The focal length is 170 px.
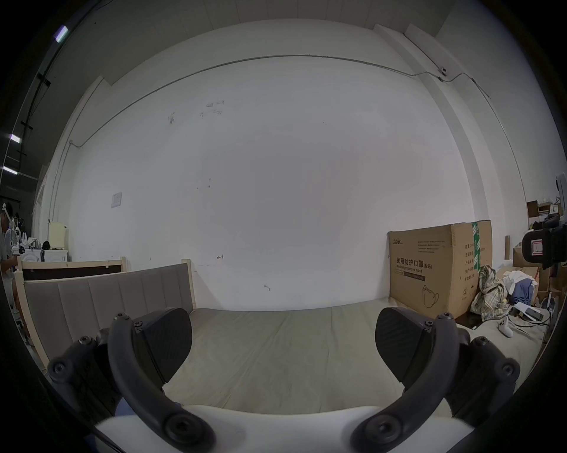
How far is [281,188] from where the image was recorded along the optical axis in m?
1.180

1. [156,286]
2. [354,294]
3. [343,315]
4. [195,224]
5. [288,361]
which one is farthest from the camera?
[195,224]

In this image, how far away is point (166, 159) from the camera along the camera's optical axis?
49.64 inches

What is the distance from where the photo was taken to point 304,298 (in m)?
1.102

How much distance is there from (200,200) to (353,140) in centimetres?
133.0

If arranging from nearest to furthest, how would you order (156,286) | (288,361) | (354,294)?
1. (288,361)
2. (156,286)
3. (354,294)

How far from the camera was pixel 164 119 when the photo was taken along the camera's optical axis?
1.319m

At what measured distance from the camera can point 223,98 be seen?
129.9cm

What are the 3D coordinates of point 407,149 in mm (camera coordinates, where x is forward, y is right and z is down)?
(1160, 1140, -723)

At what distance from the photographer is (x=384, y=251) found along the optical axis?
43.62 inches

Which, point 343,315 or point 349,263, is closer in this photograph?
point 343,315

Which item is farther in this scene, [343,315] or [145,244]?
[145,244]

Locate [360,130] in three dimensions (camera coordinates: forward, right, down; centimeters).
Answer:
(119.5, 66.5, -84.1)

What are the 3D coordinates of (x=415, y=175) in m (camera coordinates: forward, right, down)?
(1.136, 1.156, -0.453)

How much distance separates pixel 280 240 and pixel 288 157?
2.035 ft

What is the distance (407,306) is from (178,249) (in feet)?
5.664

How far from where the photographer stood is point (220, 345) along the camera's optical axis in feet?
2.027

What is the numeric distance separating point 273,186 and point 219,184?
42.6cm

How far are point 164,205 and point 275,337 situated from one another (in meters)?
1.335

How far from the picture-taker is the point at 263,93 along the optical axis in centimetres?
127.8

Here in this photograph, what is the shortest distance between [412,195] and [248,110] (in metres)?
1.617

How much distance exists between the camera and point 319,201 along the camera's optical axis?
1160mm

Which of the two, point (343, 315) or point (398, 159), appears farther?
point (398, 159)
